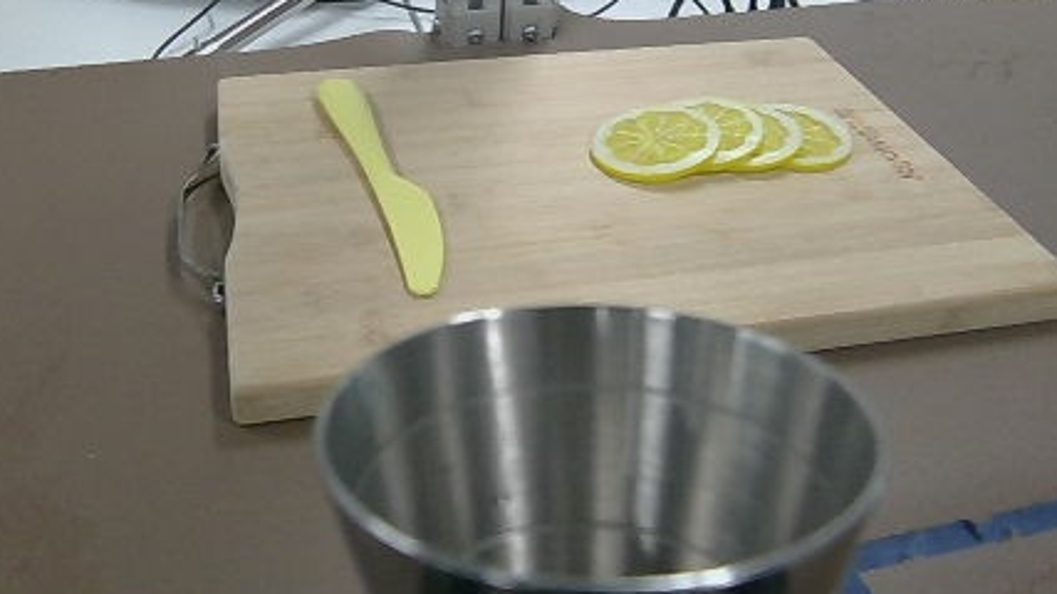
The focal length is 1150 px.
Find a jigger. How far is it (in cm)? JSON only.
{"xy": [602, 508], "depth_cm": 14.3}
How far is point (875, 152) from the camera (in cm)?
53.7
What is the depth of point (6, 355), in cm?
42.3
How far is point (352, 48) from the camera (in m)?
0.643
